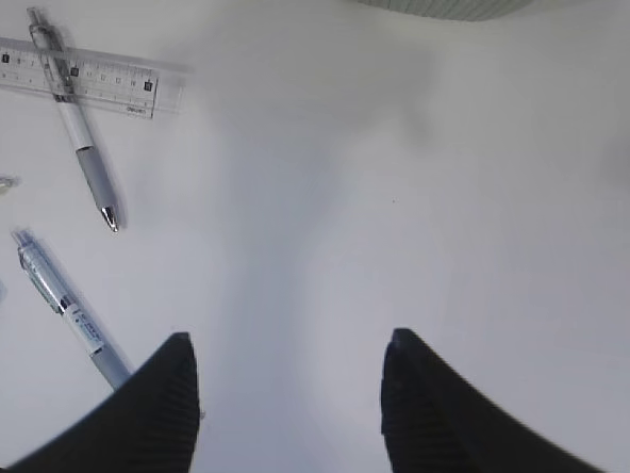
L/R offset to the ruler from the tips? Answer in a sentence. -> The lateral move that lines the hand up with the ruler is 8.6 cm left.
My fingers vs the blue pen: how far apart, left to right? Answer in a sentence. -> The left/right displacement of the blue pen relative to the tool tip is 15.9 cm left.
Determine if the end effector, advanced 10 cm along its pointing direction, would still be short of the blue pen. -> yep
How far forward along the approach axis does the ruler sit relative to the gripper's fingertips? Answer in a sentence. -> Along where the gripper points, the separation between its tips and the ruler is 22.9 cm.
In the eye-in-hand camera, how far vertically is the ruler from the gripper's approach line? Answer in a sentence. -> In the wrist camera image, the vertical offset of the ruler from the gripper's pointing line is 2.3 cm up.
